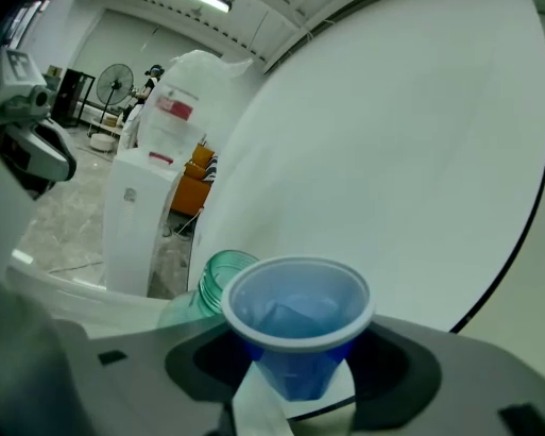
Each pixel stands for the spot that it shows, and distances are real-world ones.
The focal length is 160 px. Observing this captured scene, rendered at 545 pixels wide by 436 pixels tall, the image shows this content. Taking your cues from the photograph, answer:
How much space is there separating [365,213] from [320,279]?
0.426 ft

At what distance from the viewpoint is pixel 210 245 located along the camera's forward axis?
0.805 metres

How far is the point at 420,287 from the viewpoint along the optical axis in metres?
0.099

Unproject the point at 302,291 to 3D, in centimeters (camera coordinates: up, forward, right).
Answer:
(-4.8, 9.6, 1.9)

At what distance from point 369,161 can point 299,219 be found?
15.1 centimetres

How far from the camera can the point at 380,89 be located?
0.222m

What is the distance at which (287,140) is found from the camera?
1.559 feet

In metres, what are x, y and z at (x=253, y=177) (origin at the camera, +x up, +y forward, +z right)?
(0.157, 0.612, -0.075)

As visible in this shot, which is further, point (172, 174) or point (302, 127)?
point (172, 174)

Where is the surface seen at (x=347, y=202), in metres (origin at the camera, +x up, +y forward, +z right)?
(0.023, 0.207, 0.104)

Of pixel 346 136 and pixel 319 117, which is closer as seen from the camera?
pixel 346 136

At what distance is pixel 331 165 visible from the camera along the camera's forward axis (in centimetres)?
26.4

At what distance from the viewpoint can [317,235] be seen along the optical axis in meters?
0.234

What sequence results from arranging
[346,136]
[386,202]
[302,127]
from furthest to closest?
1. [302,127]
2. [346,136]
3. [386,202]

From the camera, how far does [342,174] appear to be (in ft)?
0.766

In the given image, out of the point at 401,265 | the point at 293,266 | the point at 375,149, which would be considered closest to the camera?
the point at 293,266

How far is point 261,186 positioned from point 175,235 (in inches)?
57.24

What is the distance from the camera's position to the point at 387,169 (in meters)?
0.171

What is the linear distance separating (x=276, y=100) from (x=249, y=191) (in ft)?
2.445

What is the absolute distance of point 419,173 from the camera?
0.133 meters

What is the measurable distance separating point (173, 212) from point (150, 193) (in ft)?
4.409

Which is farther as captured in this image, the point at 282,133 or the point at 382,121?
the point at 282,133

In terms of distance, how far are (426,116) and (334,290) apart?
0.837 ft
